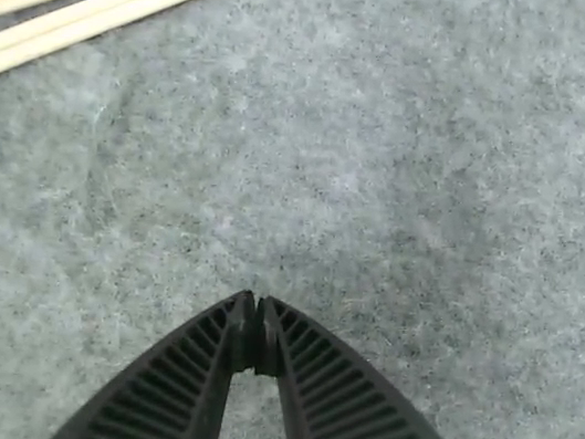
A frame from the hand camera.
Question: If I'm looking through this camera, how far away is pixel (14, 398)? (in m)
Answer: 0.147

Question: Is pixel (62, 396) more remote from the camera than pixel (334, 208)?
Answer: No

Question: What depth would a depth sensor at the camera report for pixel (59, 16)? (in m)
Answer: 0.168

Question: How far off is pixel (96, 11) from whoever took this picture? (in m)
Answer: 0.170

